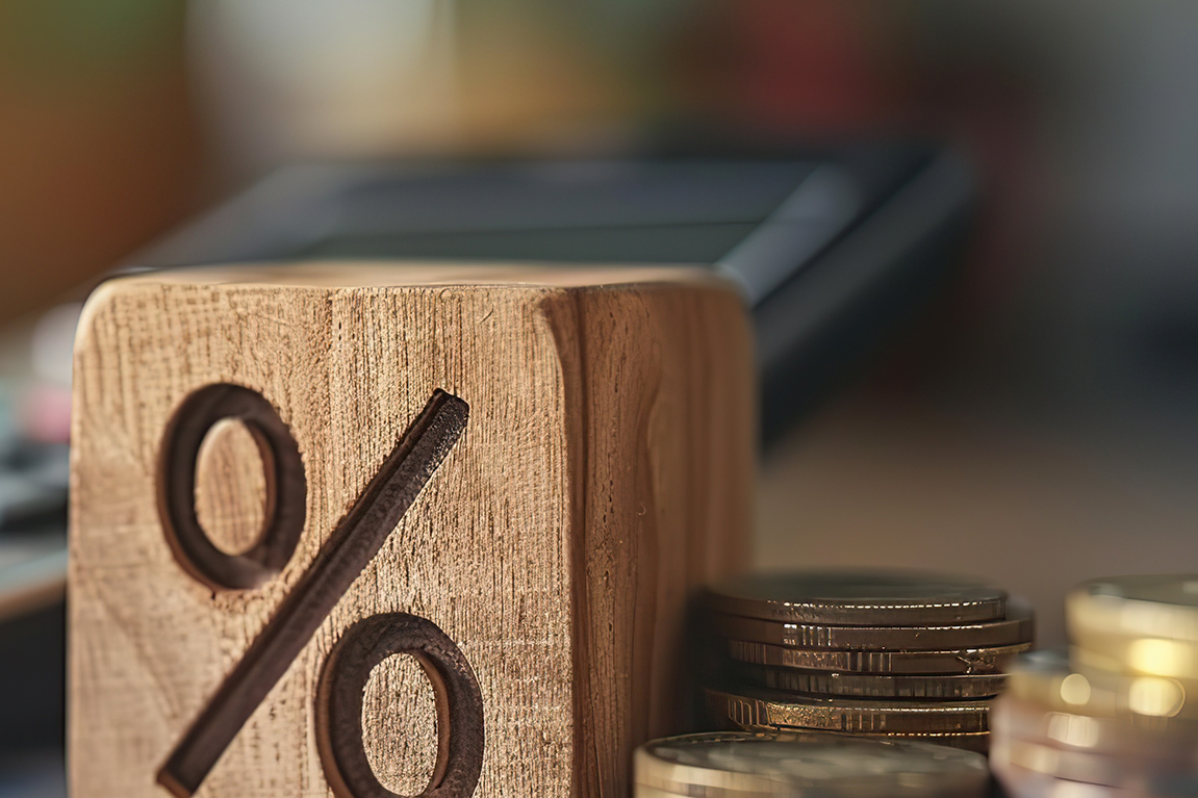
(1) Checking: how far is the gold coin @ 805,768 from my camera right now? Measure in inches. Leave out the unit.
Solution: 7.4
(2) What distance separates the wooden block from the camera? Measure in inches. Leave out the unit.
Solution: 8.0
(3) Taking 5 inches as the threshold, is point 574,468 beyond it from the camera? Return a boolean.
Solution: true
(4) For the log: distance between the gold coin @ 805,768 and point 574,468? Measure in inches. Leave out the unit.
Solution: 1.0
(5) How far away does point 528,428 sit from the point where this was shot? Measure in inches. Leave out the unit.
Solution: 7.8
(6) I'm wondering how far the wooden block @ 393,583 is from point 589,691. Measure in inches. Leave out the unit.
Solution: 0.6
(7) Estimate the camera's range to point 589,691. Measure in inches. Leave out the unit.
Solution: 7.8
